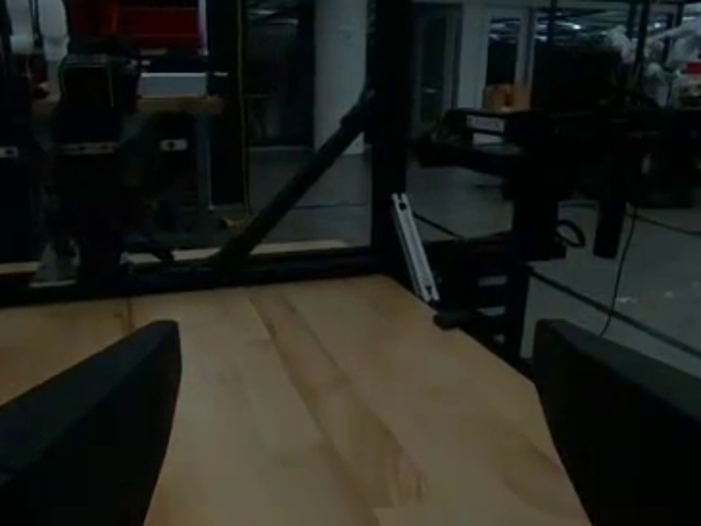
From the lens, the spot at (527, 432) is about 0.480 m away.
From the lens, the spot at (185, 486) is about 0.401 m away.
From the lens, the spot at (504, 480) is about 0.421 m away.
From the lens, the spot at (235, 258) is about 0.790 m away.
